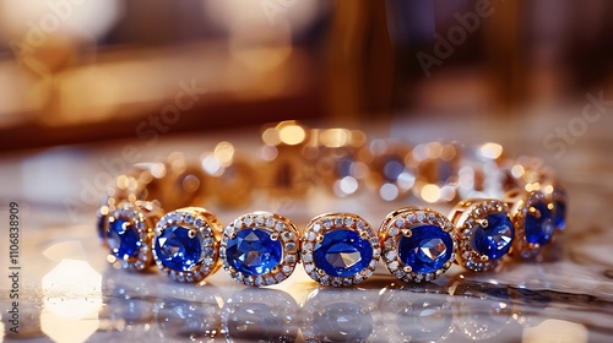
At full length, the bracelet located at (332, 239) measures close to 65 millimetres.
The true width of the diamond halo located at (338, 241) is 10 millimetres.
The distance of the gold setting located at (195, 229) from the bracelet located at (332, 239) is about 18 millimetres.
